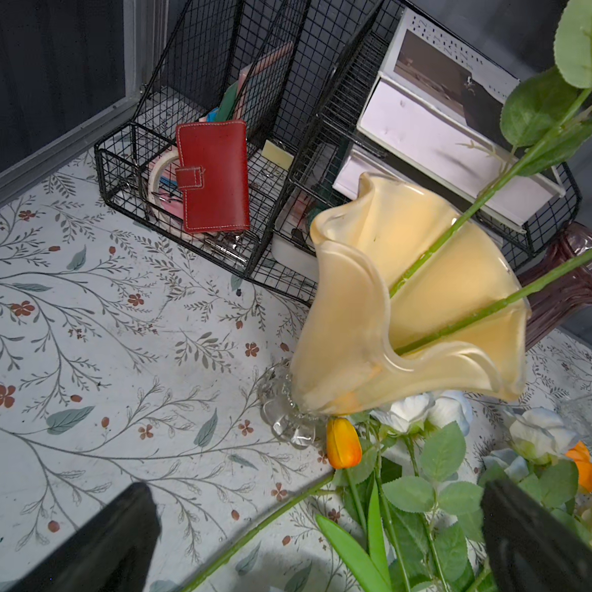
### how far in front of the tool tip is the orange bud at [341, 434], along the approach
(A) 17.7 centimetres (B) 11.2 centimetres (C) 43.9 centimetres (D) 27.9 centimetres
(A) 17.7 centimetres

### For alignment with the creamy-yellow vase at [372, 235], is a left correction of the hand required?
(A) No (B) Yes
(A) No

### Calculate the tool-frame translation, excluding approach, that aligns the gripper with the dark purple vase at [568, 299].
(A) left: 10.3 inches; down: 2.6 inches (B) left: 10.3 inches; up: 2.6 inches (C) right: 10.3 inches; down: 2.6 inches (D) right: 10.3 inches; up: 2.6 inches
(C) right: 10.3 inches; down: 2.6 inches

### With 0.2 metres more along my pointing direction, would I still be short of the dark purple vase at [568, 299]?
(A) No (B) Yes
(B) Yes

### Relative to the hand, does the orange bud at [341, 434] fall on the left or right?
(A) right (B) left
(A) right

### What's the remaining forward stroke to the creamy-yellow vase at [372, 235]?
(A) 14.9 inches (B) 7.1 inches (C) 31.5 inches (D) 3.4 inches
(B) 7.1 inches

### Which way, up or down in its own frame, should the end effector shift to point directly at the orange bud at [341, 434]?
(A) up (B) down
(B) down

